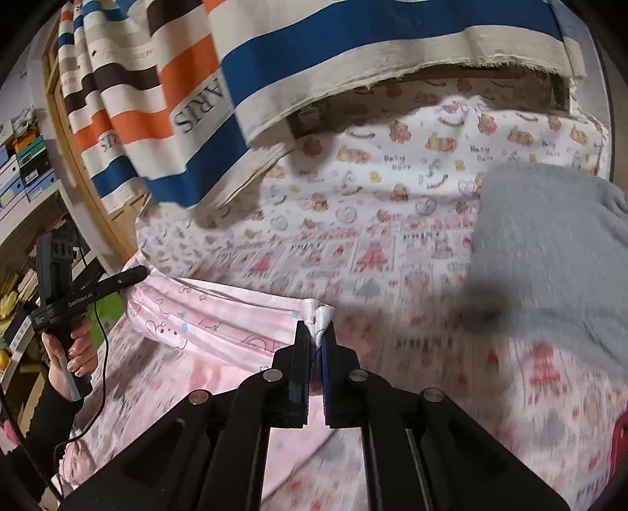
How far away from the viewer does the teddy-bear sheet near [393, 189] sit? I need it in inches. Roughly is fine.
Approximately 13 inches.

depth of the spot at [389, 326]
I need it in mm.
It's roughly 210 millimeters from the lens.

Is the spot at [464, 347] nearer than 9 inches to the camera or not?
Yep.

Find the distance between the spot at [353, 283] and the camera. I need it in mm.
Close to 274 millimeters.

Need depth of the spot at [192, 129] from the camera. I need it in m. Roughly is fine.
Somewhere near 0.27 meters.

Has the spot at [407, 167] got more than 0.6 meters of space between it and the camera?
Nope.

